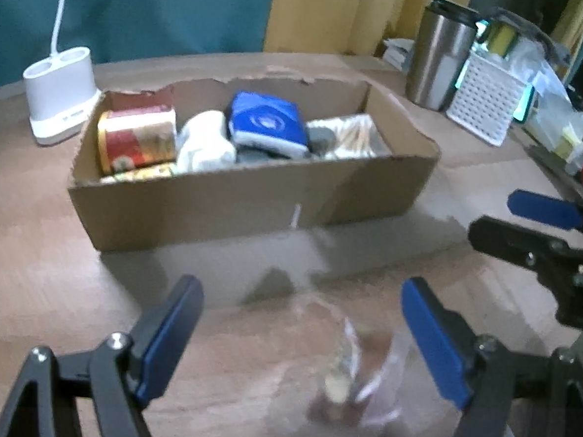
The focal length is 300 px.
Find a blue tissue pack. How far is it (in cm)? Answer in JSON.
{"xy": [264, 122], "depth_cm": 21.6}
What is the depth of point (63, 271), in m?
0.161
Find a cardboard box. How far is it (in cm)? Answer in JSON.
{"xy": [242, 200], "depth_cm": 17.9}
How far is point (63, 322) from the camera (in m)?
0.138
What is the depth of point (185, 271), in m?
0.186
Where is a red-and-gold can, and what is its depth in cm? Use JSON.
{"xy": [135, 138], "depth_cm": 19.3}
